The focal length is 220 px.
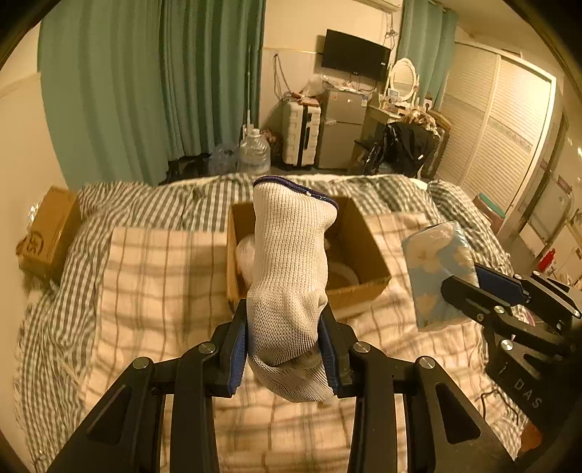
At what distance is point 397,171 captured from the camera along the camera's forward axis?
4.363 feet

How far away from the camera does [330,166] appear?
6.815 feet

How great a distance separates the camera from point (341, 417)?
21.6 cm

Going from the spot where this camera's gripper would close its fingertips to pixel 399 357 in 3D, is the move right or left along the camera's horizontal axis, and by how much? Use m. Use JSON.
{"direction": "right", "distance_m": 0.175}

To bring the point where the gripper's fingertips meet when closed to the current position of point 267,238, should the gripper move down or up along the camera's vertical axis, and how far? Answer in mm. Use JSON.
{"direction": "up", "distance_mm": 40}

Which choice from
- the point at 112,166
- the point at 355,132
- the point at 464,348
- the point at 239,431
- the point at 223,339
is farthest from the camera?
the point at 355,132

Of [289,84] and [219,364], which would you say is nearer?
[219,364]

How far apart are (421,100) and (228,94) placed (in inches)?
86.91

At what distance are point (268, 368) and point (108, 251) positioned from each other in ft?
1.341

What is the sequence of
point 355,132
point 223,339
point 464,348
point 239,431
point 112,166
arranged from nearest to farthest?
point 223,339 → point 239,431 → point 464,348 → point 112,166 → point 355,132

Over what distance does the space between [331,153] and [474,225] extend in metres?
1.705

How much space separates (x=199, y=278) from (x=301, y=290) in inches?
12.10

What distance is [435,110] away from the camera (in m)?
2.008

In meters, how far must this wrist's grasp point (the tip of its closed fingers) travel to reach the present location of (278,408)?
0.209

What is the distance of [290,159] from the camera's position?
1.887m

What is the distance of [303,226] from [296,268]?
0.080 ft

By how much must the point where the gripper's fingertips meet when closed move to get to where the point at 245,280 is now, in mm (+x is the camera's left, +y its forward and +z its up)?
(63, 206, -15)

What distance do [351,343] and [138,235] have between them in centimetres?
42.9

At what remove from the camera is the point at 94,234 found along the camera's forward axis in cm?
34.0

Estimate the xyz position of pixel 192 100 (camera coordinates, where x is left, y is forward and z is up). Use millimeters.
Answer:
(835, 1540, 1311)

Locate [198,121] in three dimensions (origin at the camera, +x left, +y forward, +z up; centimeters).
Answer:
(82.2, 172.9, 118.1)

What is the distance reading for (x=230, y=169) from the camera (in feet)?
5.515

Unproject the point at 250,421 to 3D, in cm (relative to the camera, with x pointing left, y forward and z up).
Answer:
(4.8, 22.4, -22.6)

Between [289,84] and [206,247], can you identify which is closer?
[206,247]

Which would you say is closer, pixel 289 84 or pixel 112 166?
pixel 112 166

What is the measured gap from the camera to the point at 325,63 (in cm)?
155.4

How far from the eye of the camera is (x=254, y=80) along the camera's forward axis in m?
1.533
